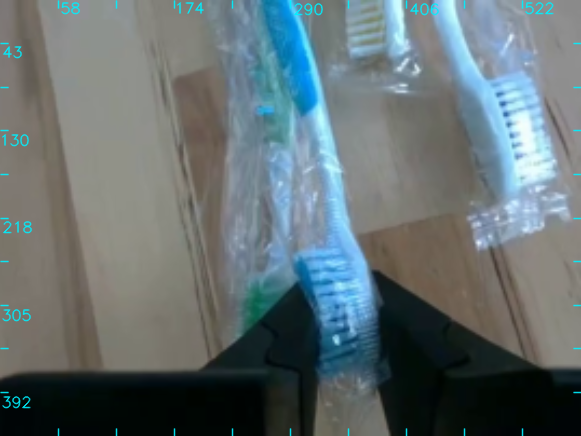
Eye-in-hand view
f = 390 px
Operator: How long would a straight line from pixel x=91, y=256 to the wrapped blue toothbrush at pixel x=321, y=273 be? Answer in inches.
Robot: Looks like 3.0 inches.
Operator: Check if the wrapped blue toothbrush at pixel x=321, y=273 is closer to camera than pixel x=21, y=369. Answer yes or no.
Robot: Yes.
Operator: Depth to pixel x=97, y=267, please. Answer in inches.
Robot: Its depth is about 4.8 inches.
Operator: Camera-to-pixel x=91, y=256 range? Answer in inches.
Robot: Maybe 4.9 inches.
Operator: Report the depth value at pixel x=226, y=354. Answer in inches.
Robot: I'd estimate 2.5 inches.
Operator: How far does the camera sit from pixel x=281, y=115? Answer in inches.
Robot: Its depth is about 4.3 inches.
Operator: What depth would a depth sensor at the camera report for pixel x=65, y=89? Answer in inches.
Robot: Roughly 5.1 inches from the viewpoint.
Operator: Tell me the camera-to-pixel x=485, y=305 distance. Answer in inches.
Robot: Around 3.9 inches.
